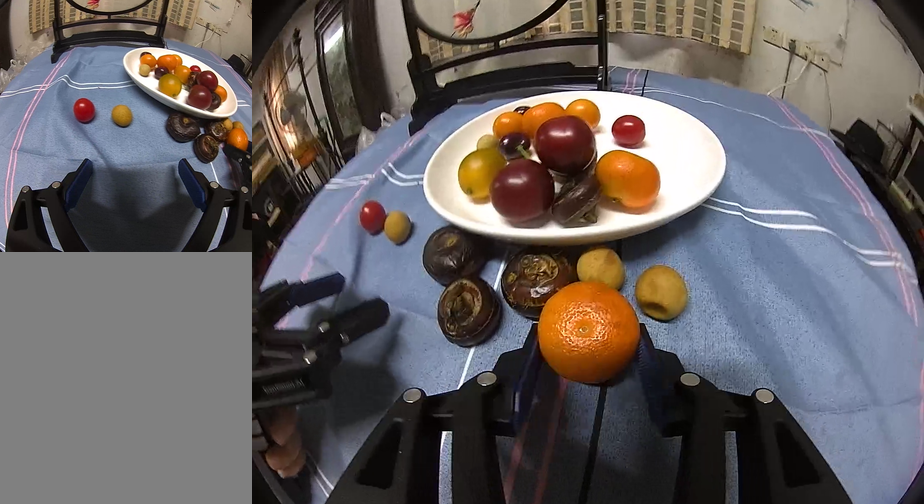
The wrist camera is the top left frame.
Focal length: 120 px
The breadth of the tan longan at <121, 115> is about 1.0 inches.
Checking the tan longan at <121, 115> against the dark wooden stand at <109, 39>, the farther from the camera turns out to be the dark wooden stand.
